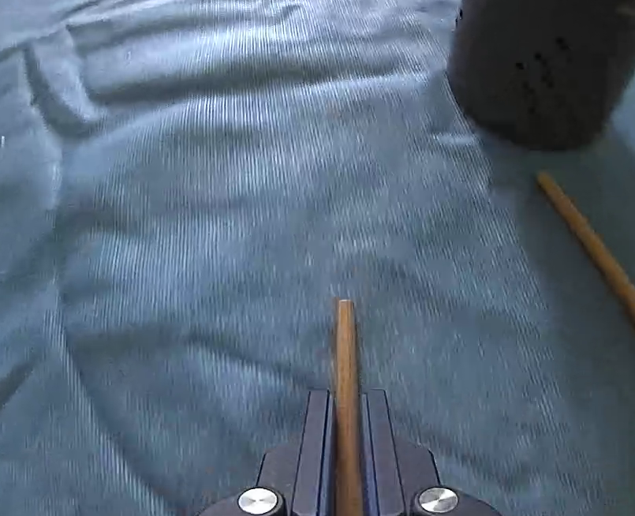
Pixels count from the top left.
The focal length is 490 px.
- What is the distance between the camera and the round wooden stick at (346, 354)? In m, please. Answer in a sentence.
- Seen from the camera, the round wooden stick at (346, 354) lies at a depth of 0.133 metres.
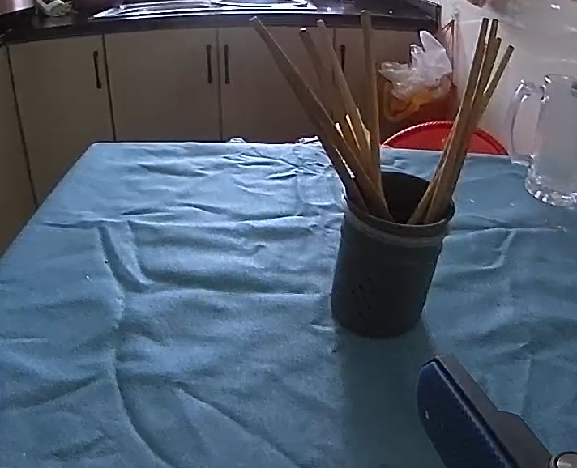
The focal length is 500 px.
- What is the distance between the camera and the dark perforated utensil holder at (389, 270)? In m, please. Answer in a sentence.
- Seen from the camera, the dark perforated utensil holder at (389, 270) lies at a depth of 0.336 metres.
